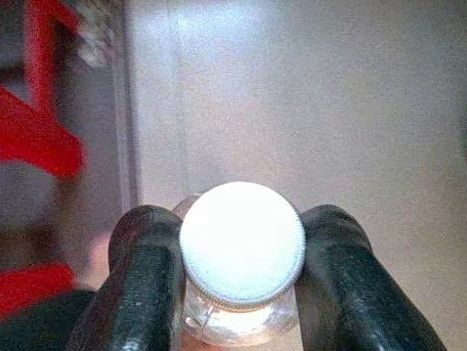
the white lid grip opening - 1.0 inches
